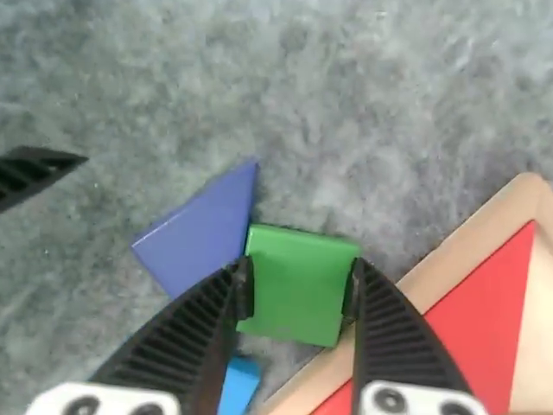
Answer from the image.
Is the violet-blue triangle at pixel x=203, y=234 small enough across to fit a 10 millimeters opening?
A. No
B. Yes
A
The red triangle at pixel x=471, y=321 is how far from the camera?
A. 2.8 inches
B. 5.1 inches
B
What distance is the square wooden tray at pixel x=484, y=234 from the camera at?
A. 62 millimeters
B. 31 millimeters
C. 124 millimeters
C
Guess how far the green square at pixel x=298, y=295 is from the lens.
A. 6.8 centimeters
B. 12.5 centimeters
B
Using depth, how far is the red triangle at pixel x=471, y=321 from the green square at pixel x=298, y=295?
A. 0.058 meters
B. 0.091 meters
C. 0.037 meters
A
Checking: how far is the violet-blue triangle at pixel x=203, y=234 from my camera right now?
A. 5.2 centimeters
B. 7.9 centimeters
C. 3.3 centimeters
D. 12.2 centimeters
D
